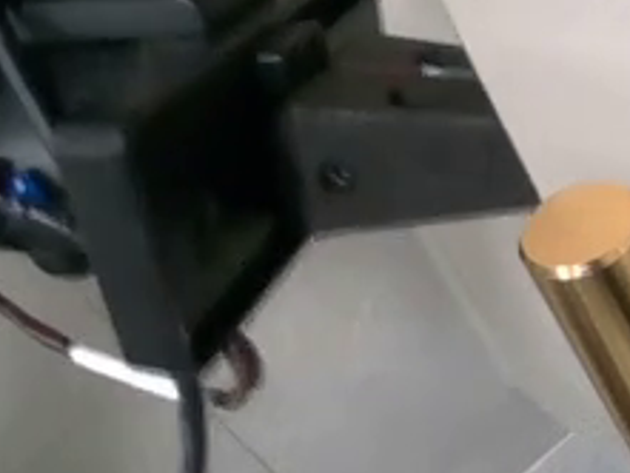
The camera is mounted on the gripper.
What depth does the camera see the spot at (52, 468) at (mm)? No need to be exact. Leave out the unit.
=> 647
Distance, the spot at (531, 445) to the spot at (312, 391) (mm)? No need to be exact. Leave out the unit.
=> 257
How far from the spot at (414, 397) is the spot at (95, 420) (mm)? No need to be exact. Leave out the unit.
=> 274
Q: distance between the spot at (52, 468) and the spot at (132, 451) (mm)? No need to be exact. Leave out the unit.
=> 58
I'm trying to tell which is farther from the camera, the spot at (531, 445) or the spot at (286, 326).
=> spot at (531, 445)
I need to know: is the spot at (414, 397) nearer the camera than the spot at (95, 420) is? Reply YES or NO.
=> NO
